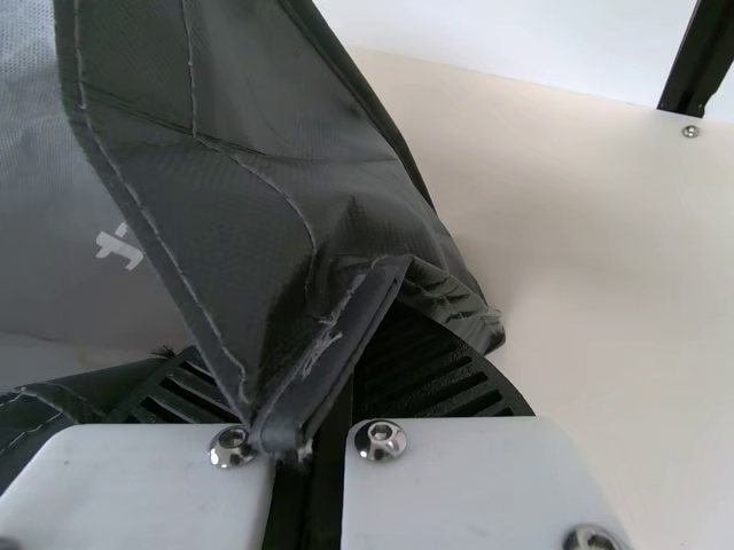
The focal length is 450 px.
From the camera's viewpoint, the farther of the spot at pixel 617,327 and the spot at pixel 518,63 is the spot at pixel 518,63.
The distance between the lens and the spot at pixel 487,60 is 50.8 centimeters.
Relative to the camera, the spot at pixel 635,91 sits at a depth of 44.2 centimeters.
